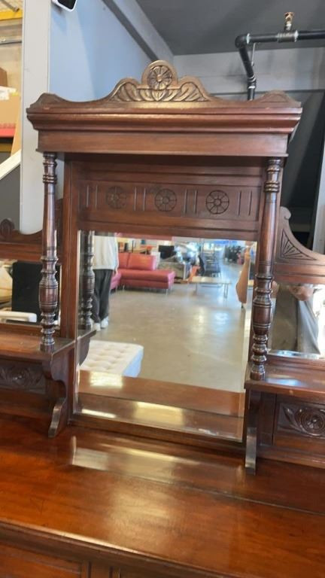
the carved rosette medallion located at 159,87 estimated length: 0.7ft
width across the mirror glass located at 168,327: 1.6ft
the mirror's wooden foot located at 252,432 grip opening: 0.1ft
